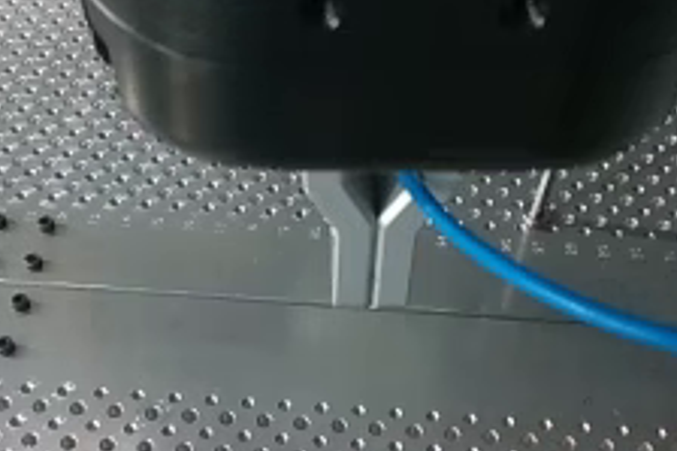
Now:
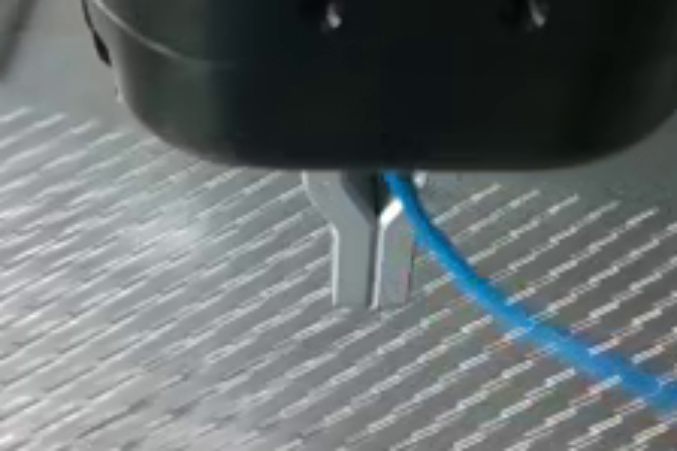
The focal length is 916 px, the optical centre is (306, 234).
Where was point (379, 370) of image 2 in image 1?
out of view
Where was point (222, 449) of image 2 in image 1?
out of view
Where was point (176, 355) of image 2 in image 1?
out of view
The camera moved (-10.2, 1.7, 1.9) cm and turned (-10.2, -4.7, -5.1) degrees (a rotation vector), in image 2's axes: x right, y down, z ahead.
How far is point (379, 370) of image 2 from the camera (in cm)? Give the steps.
Match in image 1: out of view, so can't triangulate
Depth by eye ≈ 43.5 cm
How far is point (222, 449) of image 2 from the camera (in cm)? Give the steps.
Match in image 1: out of view, so can't triangulate
Depth by eye ≈ 41.6 cm
